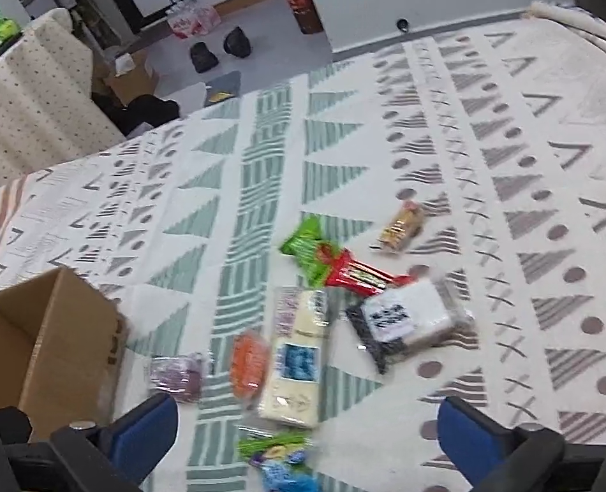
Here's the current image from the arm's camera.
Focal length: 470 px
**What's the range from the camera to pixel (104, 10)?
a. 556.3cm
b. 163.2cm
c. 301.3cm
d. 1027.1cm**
c. 301.3cm

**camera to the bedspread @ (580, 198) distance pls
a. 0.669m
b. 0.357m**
b. 0.357m

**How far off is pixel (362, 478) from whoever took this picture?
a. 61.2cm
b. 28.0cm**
b. 28.0cm

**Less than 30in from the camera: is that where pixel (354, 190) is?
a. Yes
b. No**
a. Yes

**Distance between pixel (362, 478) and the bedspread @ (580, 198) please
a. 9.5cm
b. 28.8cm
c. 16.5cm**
b. 28.8cm

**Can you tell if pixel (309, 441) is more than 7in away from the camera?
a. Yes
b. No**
a. Yes

